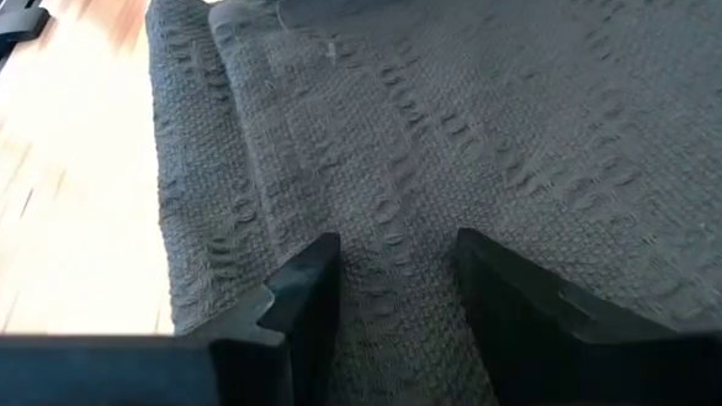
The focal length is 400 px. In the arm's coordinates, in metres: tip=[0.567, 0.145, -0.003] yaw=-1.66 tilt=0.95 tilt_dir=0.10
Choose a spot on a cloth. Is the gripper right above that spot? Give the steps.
Cloth: at (513, 100)
Going straight down, the gripper lands at: (401, 255)
Gap right in the picture ≈ 0.038 m
Gap up in the picture ≈ 0.048 m
Picture right, in the arm's axes = (cos(yaw), sin(yaw)) = (cos(-1.66), sin(-1.66)) = (-0.089, -0.996)
Picture up, in the arm's axes = (-sin(yaw), cos(yaw)) = (0.996, -0.089)
Move = gap right × picture right + gap up × picture up = 0.038 × (-0.089, -0.996) + 0.048 × (0.996, -0.089) = (0.044, -0.042) m
Target = tip + move = (0.567, 0.145) + (0.044, -0.042) = (0.611, 0.103) m
Distance to move = √(0.044² + (-0.042)²) = 0.061 m
Lined up (within 0.02 m)? 0.061 ≥ 0.02, so no
